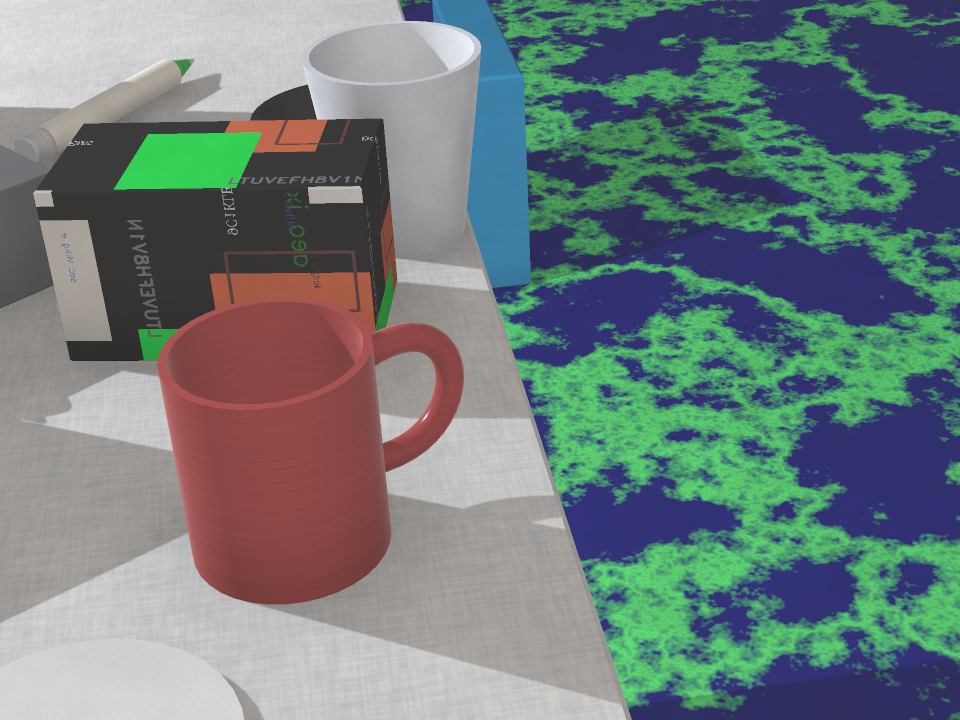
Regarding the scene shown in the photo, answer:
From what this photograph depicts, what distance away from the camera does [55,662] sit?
470mm

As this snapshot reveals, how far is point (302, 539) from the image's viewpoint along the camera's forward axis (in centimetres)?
48.1

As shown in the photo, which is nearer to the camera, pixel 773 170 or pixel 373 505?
pixel 373 505

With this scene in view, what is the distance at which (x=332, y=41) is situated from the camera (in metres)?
0.691

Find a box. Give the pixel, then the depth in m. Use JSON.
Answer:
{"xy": [213, 225], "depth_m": 0.590}

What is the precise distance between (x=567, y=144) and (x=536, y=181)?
0.487ft

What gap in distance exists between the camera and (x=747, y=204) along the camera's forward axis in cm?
232.9

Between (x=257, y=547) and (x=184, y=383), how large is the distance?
0.197 feet

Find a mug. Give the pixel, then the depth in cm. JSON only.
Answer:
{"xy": [297, 459], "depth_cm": 46.6}

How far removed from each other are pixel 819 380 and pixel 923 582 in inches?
15.32

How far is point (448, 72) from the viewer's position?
0.645m

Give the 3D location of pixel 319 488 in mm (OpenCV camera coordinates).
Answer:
(-50, 40, 474)

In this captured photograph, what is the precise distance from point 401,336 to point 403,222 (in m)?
0.183

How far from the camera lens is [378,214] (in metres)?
0.619

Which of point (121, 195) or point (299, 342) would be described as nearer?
point (299, 342)

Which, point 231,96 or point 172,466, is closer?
point 172,466

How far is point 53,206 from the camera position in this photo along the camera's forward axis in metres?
0.591

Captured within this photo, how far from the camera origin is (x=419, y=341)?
0.508 metres

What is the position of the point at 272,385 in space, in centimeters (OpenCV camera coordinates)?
(-7.1, 0.9, 52.5)
